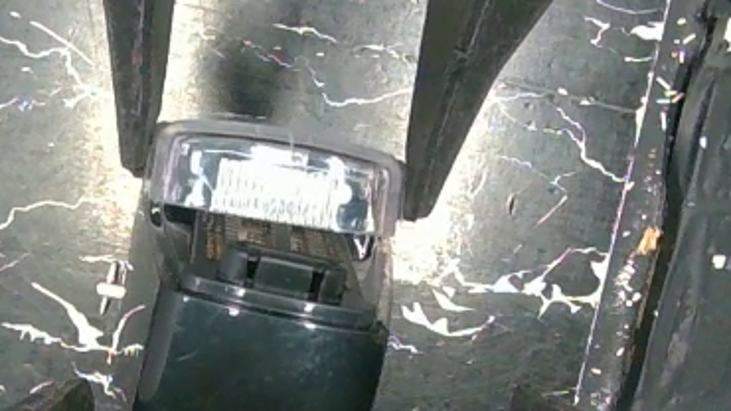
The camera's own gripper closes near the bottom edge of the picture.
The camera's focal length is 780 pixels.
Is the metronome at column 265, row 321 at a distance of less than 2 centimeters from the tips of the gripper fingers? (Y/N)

N.

